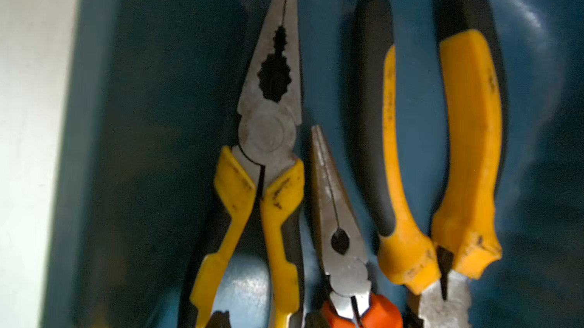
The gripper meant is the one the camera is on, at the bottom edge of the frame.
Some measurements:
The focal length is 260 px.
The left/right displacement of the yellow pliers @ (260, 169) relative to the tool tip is 3 millimeters left.
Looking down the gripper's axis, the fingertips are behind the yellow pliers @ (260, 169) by 19 millimeters.
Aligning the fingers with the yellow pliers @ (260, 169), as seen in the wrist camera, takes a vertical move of 49 millimeters up.
